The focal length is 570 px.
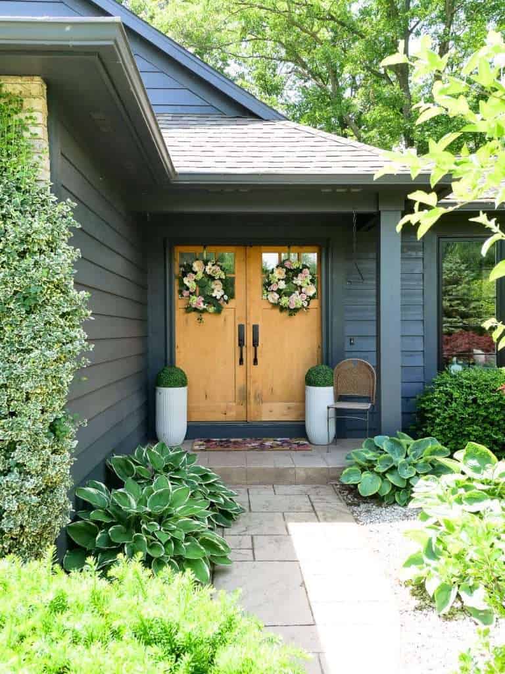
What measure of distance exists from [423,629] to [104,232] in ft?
9.67

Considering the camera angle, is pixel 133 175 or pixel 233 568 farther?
pixel 133 175

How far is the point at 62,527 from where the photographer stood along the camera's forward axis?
2.72 m

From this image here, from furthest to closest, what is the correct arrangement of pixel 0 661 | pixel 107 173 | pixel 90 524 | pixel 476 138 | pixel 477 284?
pixel 476 138 → pixel 477 284 → pixel 107 173 → pixel 90 524 → pixel 0 661

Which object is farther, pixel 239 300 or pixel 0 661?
pixel 239 300

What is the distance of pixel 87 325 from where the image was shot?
3.31 metres

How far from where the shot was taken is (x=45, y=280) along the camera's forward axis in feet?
8.14

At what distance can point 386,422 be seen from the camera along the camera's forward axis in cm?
475

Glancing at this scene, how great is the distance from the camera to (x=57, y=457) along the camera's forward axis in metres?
2.53

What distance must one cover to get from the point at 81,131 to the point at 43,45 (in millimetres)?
923

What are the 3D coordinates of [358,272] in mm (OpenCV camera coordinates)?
(1085, -659, 5812)

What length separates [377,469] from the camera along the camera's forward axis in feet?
14.0

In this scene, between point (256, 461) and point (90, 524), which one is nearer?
point (90, 524)

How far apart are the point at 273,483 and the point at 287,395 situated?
1.34 meters

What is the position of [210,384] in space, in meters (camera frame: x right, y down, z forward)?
(-0.44, 0.49, 5.89)

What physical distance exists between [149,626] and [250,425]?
444 centimetres

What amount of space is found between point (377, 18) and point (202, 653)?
13915 millimetres

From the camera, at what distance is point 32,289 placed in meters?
2.44

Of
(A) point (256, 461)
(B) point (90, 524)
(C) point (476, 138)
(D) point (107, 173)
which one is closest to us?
(B) point (90, 524)

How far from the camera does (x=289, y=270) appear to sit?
19.2 ft

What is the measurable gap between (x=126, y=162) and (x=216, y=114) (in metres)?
2.51

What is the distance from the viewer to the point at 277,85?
44.8 ft

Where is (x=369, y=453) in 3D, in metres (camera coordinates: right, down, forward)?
(0.92, 0.91, 4.43)
